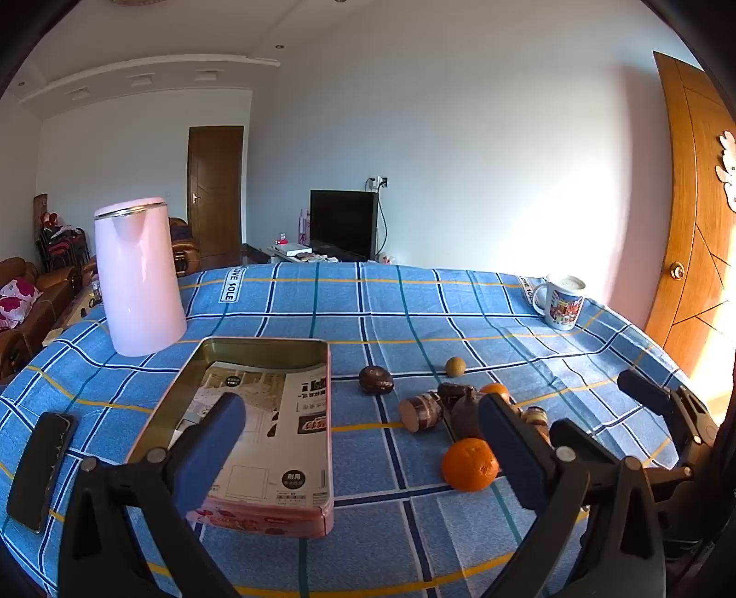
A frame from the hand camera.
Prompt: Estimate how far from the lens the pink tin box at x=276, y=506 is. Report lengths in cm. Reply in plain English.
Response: 13.0 centimetres, roughly.

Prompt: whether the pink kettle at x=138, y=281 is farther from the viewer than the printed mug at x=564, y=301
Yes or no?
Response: No.

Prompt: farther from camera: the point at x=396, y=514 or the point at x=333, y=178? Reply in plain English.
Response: The point at x=333, y=178, by depth.

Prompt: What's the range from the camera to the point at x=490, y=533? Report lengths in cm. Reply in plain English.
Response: It's about 14.5 centimetres away.

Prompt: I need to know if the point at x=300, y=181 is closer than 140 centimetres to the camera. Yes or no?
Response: No.

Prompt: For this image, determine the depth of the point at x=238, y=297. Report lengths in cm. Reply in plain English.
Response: Somewhere near 46.3 centimetres.

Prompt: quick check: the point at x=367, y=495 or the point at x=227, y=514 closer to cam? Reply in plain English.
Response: The point at x=227, y=514, by the look of it.

